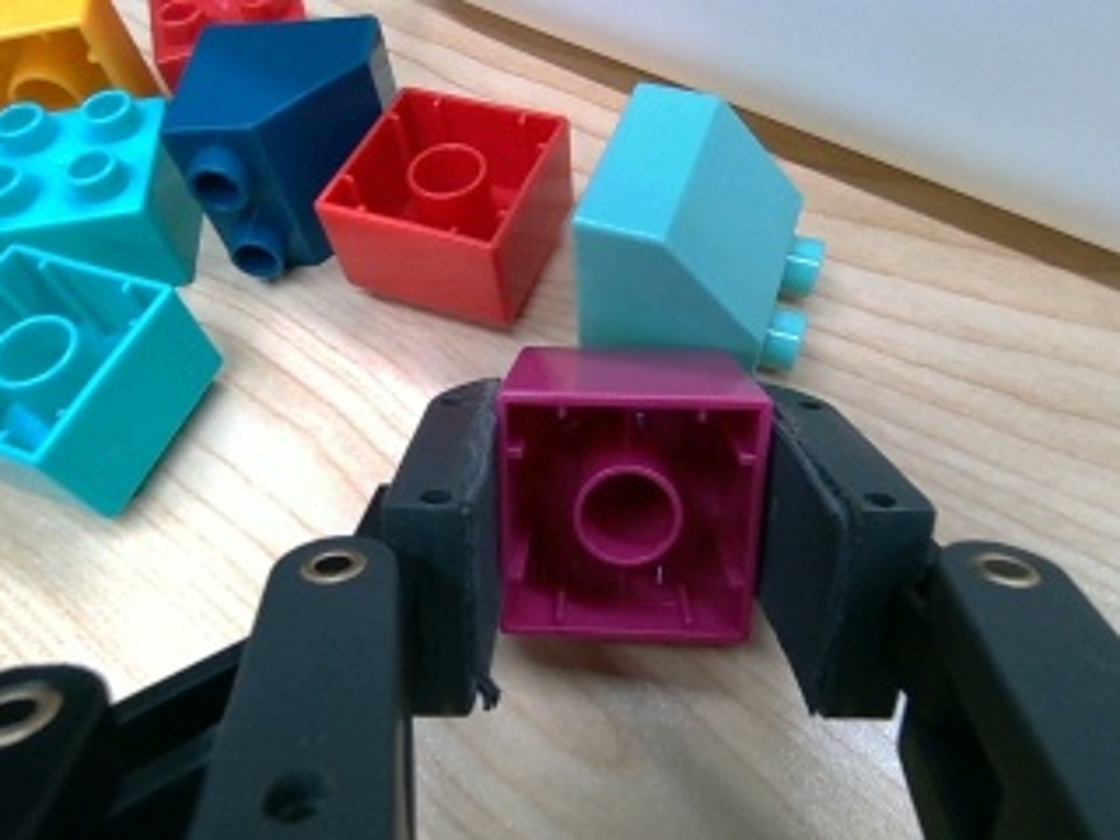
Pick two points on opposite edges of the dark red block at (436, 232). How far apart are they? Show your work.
Actual size ≈ 3.7 cm
Opposite edges: (418, 307), (469, 99)
Size in pixels = √((469 - 418)² + (307 - 99)²) = 214 px
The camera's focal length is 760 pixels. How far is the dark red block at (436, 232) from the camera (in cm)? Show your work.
Distance = focal length × actual size / size in pixels = 760 × 3.7 / 214 = 13.1 cm
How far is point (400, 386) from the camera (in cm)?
12.8
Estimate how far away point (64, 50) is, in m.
0.141
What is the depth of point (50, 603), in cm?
11.1
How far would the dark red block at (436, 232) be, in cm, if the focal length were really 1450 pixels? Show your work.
Distance = focal length × actual size / size in pixels = 1450 × 3.7 / 214 = 25.1 cm
